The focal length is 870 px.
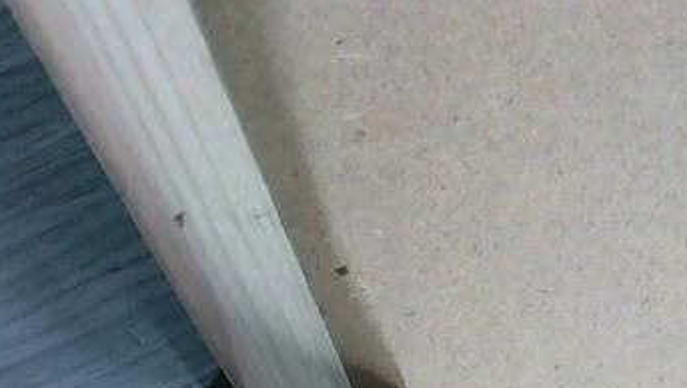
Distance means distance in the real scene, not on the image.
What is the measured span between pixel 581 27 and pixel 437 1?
0.076 feet

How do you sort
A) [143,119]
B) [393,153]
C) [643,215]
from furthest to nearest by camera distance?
[643,215] > [393,153] > [143,119]

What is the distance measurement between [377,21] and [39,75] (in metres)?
0.042

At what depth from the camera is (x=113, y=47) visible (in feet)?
0.325

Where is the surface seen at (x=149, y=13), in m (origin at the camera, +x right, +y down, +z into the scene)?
(-0.021, -0.020, 0.098)

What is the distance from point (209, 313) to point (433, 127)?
0.136ft

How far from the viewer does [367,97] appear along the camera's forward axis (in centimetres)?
11.9

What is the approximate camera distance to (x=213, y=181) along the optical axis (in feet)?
0.364

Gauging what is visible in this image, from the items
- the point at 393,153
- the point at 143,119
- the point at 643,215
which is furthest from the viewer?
the point at 643,215

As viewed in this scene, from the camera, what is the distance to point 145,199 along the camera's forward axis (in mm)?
110

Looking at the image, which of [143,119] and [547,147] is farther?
[547,147]

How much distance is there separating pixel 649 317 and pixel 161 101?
4.34 inches

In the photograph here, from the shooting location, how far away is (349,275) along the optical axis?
0.448ft

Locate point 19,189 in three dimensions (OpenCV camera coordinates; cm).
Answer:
(-4.2, 0.0, 11.2)

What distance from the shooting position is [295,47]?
111 millimetres

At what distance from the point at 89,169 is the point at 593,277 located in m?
0.091

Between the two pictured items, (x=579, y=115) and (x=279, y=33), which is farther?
(x=579, y=115)

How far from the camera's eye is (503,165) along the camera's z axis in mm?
133

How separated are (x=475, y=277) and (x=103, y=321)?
0.201 feet

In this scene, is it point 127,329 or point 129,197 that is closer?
point 129,197

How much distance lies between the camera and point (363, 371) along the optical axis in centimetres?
15.1

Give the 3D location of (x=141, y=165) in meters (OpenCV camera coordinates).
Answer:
(-0.025, -0.003, 0.107)

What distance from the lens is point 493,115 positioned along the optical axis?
12.7cm
